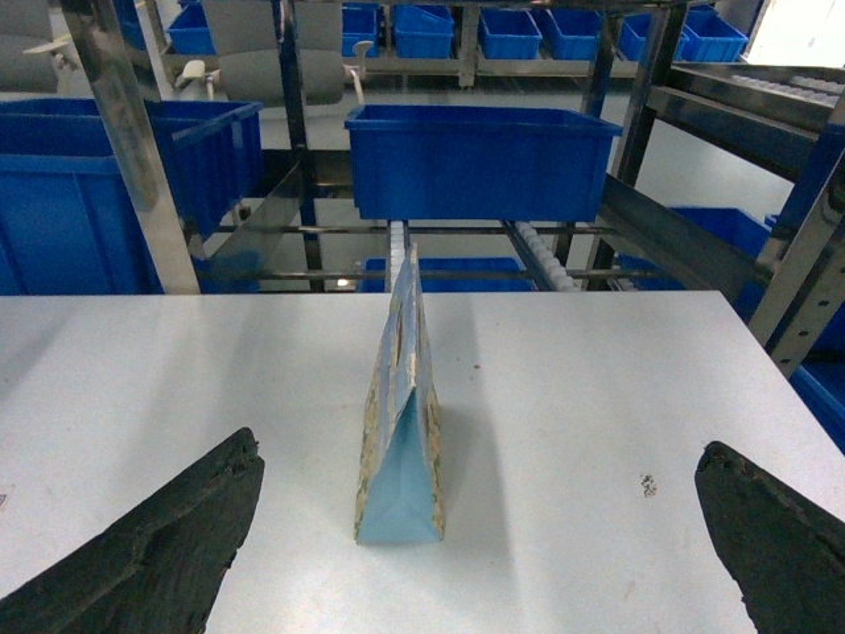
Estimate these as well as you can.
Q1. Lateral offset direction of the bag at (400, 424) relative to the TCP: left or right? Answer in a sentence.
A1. To reach the bag at (400, 424), the hand has to go left.

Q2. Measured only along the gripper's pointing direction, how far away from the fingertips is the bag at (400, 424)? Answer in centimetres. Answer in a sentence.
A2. Along the tool axis, the bag at (400, 424) sits beyond the tool tip by 12.8 cm.

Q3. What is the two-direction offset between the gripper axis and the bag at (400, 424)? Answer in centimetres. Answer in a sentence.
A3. The gripper should go 2.8 cm to the left and 10.4 cm down.

